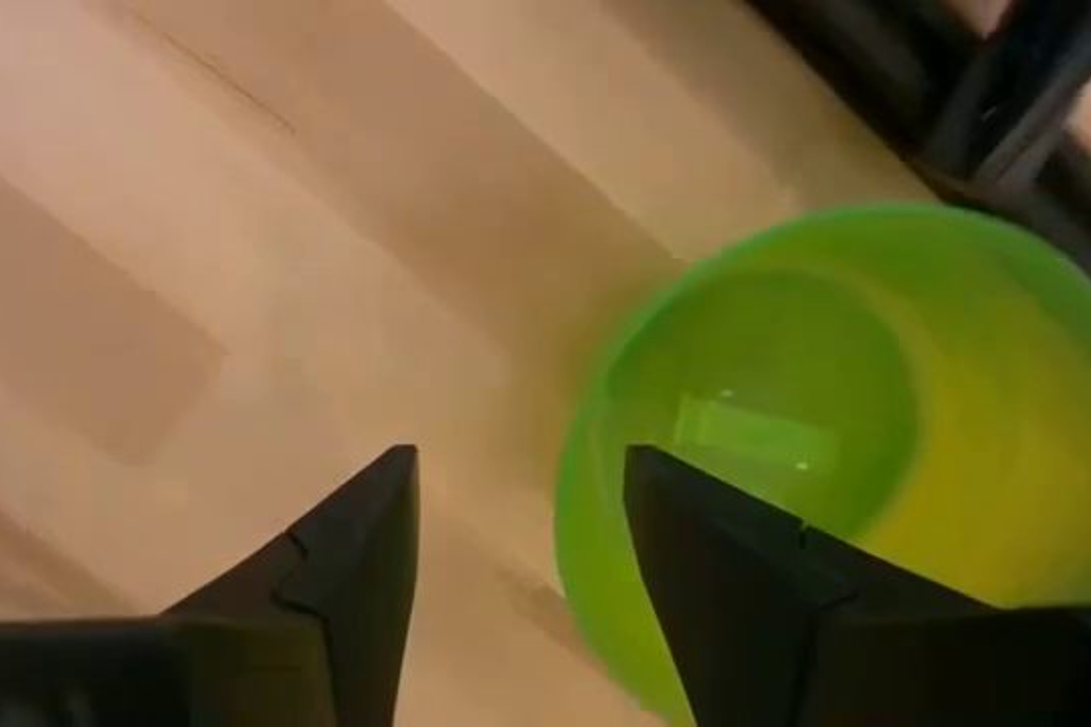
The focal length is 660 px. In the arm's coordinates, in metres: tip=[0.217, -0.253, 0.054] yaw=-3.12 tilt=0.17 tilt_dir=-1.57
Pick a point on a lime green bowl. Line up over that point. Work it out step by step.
Lime green bowl: at (871, 364)
Where the gripper would land: (518, 386)
Error right in the image ≈ 0.094 m
Error up in the image ≈ 0.005 m
Image right, in the arm's axes = (cos(yaw), sin(yaw)) = (cos(-3.12), sin(-3.12)) = (-1.000, -0.022)
Image up, in the arm's axes = (-sin(yaw), cos(yaw)) = (0.022, -1.000)
Move = error right · image right + error up · image up = 0.094 · (-1.000, -0.022) + 0.005 · (0.022, -1.000) = (-0.094, -0.007) m
New position = tip + move = (0.217, -0.253) + (-0.094, -0.007) = (0.123, -0.260) m
Length of the move = √((-0.094)² + (-0.007)²) = 0.094 m
Lined up already (within 0.02 m)? 0.094 ≥ 0.02, so no
